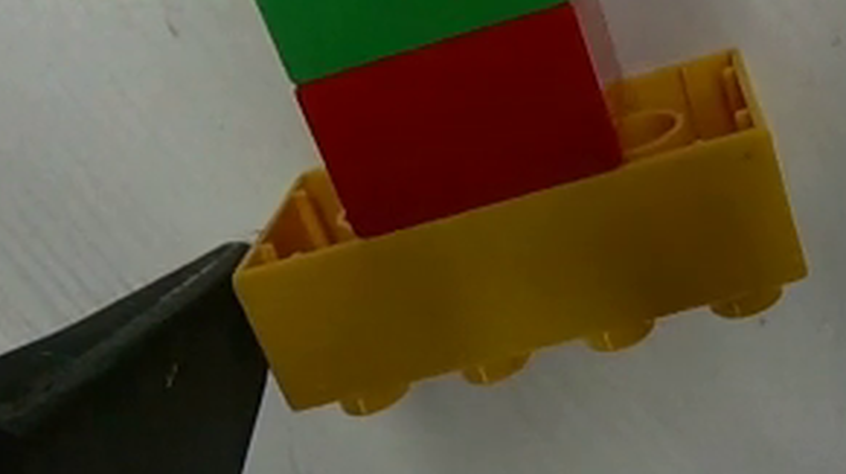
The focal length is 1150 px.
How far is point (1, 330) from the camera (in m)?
0.166
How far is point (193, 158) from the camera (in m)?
0.157
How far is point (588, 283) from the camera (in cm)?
12.2
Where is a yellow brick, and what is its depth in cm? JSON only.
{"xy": [533, 266], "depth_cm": 12.2}
